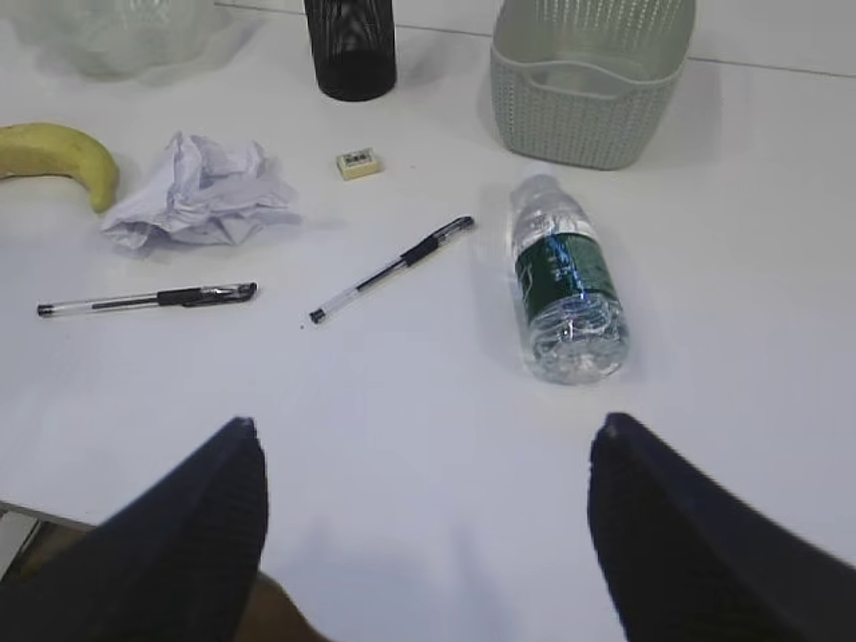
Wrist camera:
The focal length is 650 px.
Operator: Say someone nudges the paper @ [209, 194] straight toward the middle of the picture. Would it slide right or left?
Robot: right
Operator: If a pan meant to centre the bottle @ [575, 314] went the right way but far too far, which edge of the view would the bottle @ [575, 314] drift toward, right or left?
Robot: left
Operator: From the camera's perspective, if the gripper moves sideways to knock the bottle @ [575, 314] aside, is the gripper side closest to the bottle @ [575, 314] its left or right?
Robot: right
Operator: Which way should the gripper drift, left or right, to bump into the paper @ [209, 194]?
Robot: left
